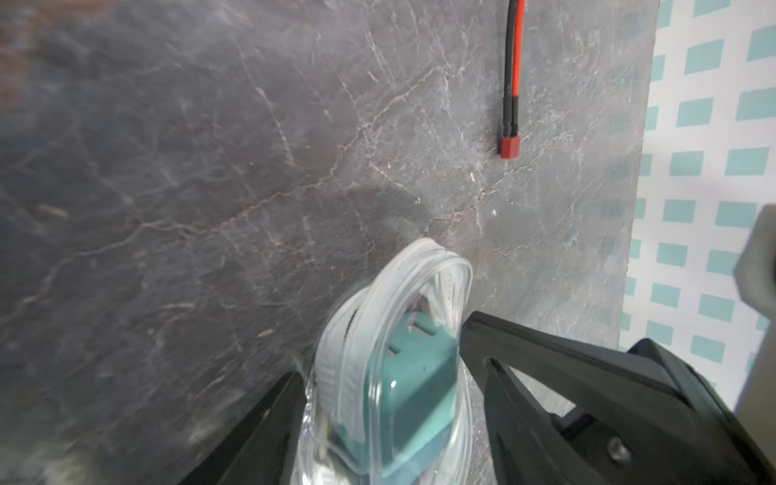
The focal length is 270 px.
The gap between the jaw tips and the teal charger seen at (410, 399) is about 0.8 cm.
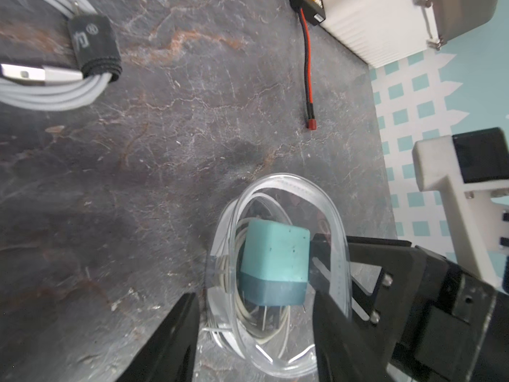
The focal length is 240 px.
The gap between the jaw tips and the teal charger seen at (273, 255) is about 5.2 cm.
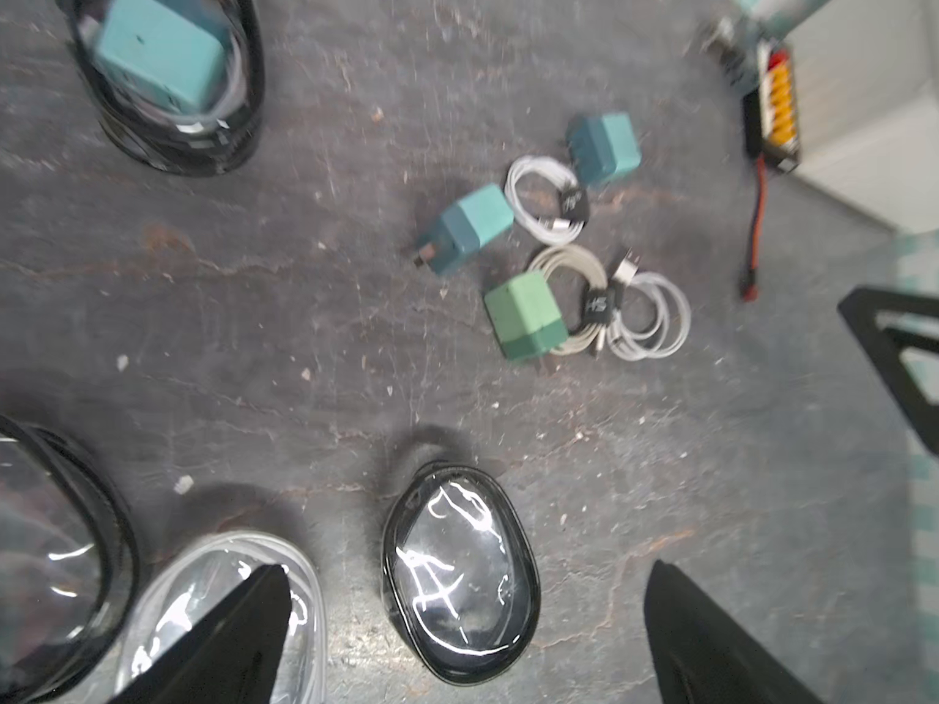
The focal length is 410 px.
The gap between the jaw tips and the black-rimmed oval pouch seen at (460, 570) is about 16.7 cm.
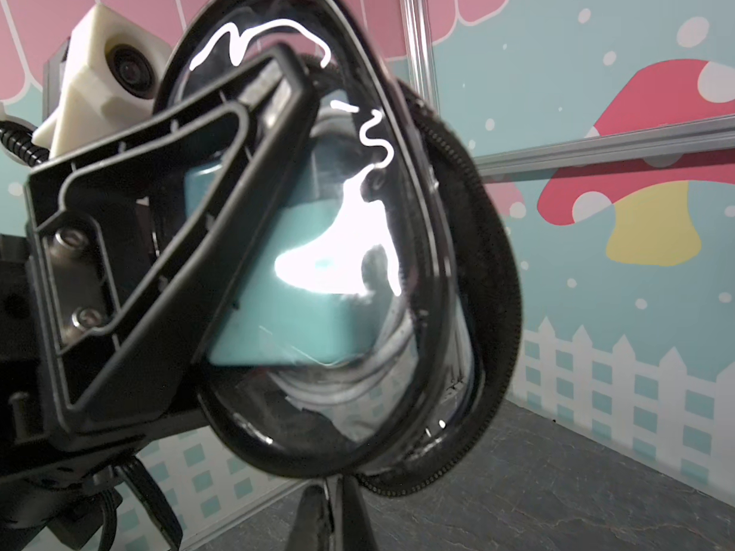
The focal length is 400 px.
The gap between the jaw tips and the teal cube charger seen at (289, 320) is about 4.6 cm.
